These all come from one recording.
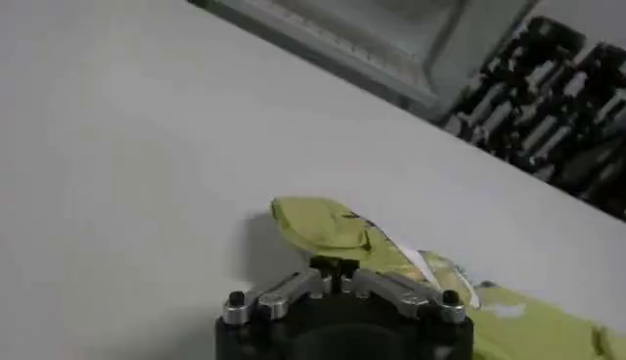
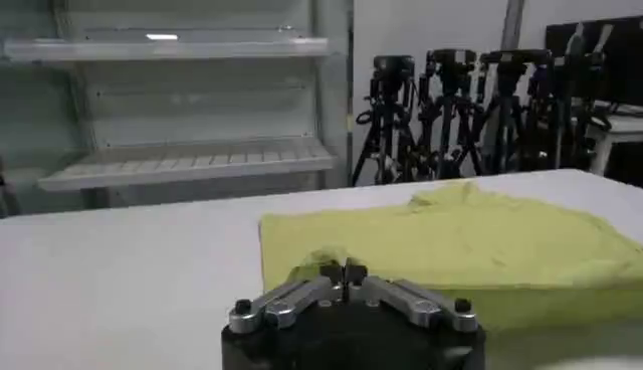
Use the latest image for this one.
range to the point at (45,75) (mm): 1109
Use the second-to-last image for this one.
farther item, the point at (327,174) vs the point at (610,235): point at (610,235)
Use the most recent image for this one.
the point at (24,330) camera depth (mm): 325
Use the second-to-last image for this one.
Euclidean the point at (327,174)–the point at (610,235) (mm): 586
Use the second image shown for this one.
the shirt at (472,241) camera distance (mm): 472
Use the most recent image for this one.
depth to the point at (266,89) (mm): 1365
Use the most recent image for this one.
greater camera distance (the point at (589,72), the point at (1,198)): point at (589,72)
